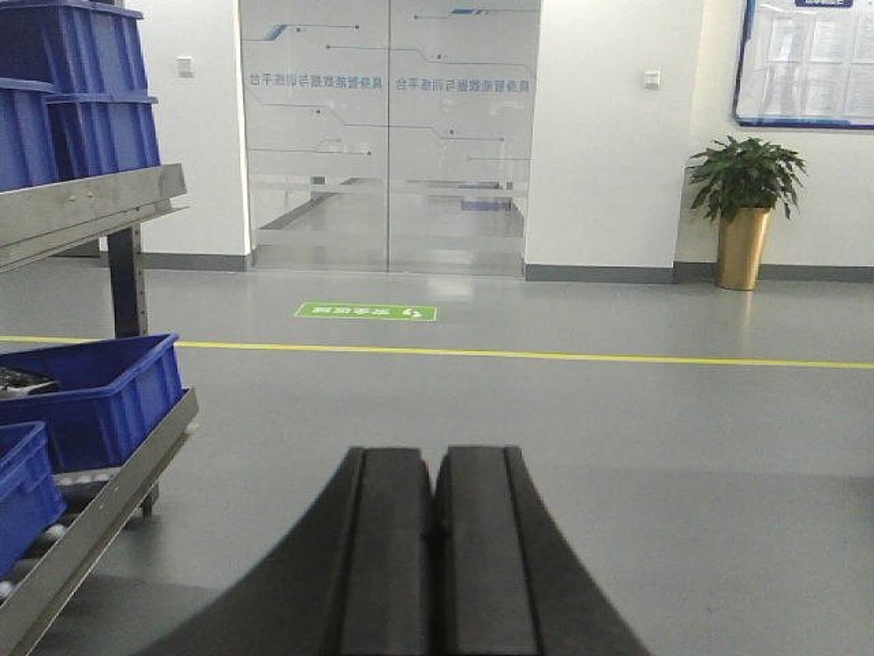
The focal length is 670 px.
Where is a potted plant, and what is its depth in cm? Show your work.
Pixel: (747, 176)
Edge pixels: (719, 285), (755, 139)
Size in pixels = √((755 − 719)² + (285 − 139)²) = 150 px
Physical size ≈ 89.1 cm
Distance from the camera = focal length × physical size ÷ size in pixels = 670 × 89.1 ÷ 150 = 398.0 cm
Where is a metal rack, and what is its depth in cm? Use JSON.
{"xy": [47, 219], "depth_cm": 98.6}
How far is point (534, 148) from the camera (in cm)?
408.6
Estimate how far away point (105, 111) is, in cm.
121.6
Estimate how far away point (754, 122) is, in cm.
421.3
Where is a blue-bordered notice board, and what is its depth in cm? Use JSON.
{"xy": [806, 71], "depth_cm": 415.4}
